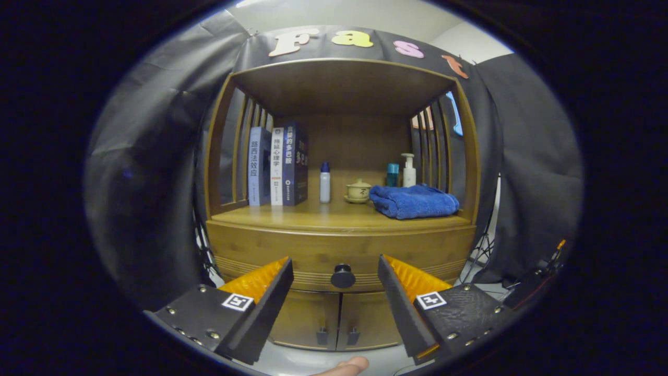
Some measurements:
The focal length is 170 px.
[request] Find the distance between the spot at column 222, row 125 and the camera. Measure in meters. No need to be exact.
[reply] The spot at column 222, row 125 sits about 0.28 meters away.
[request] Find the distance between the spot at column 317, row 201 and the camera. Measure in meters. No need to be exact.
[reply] The spot at column 317, row 201 sits about 0.60 meters away.
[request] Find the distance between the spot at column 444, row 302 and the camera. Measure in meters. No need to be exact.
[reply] The spot at column 444, row 302 sits about 0.06 meters away.
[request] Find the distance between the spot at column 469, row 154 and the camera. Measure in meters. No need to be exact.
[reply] The spot at column 469, row 154 sits about 0.28 meters away.
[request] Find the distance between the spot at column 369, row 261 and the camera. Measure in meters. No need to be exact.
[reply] The spot at column 369, row 261 sits about 0.29 meters away.
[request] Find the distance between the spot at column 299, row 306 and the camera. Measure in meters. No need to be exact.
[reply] The spot at column 299, row 306 sits about 0.30 meters away.
